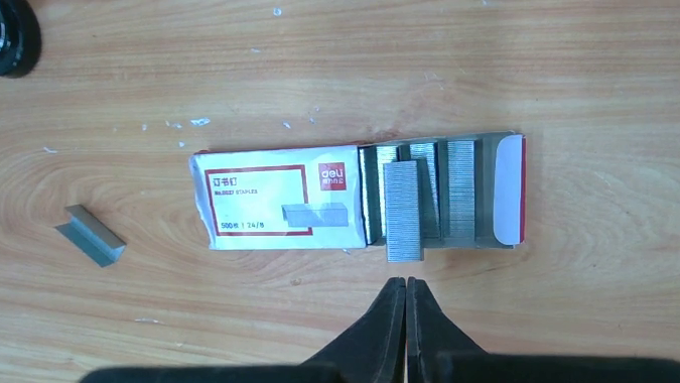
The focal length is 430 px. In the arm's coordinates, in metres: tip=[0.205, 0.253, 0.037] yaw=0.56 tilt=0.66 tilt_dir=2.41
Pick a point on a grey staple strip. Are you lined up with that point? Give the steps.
Grey staple strip: at (399, 171)
Spot straight below the gripper: (405, 268)
Error right in the image: about 0.002 m
Error up in the image: about 0.040 m
Image right, in the arm's axes = (cos(yaw), sin(yaw)) = (cos(0.56), sin(0.56)) = (0.847, 0.531)
Image up, in the arm's axes = (-sin(yaw), cos(yaw)) = (-0.531, 0.847)
Move = error right * image right + error up * image up = 0.002 * (0.847, 0.531) + 0.040 * (-0.531, 0.847) = (-0.020, 0.035) m
Goal = tip + move = (0.205, 0.253) + (-0.020, 0.035) = (0.185, 0.288) m
Length of the move = sqrt((-0.020)^2 + 0.035^2) = 0.040 m
Lined up (within 0.02 m)? 0.040 >= 0.02, so no
